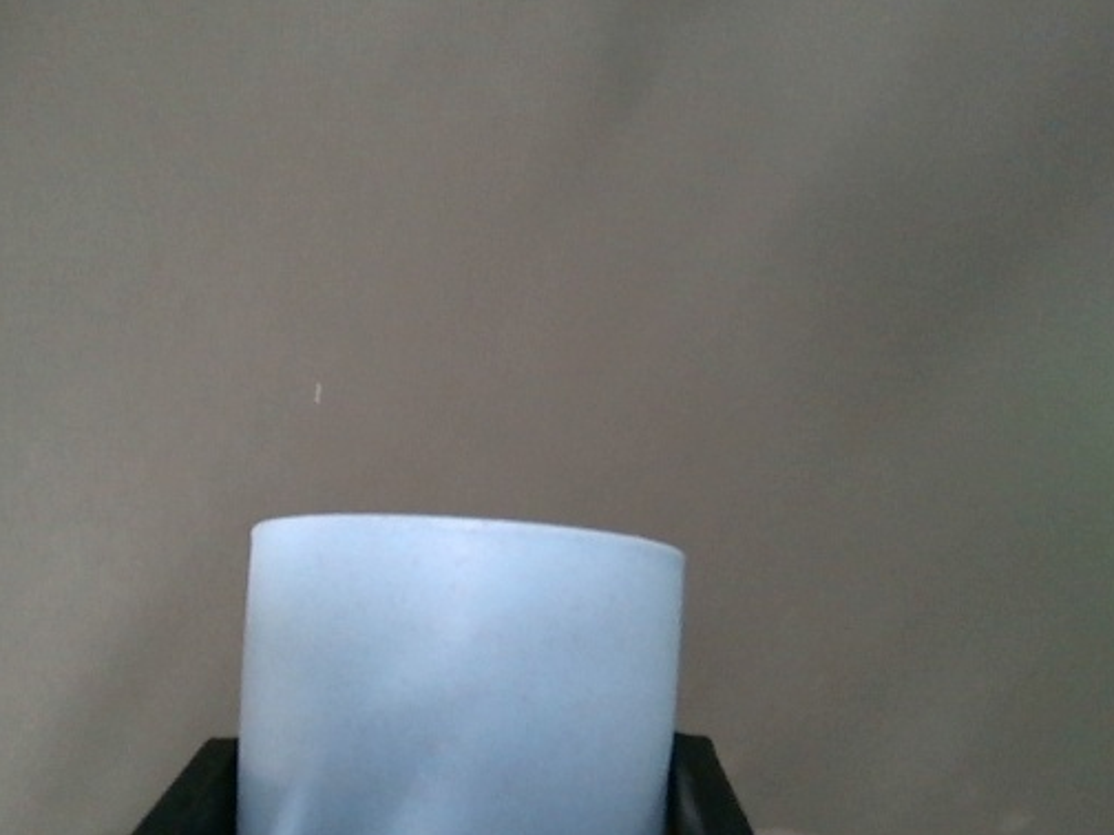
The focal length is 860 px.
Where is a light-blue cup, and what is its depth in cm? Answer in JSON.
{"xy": [458, 694], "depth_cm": 11.4}
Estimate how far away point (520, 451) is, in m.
0.493
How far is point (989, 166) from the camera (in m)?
0.456
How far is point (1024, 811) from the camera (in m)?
0.554
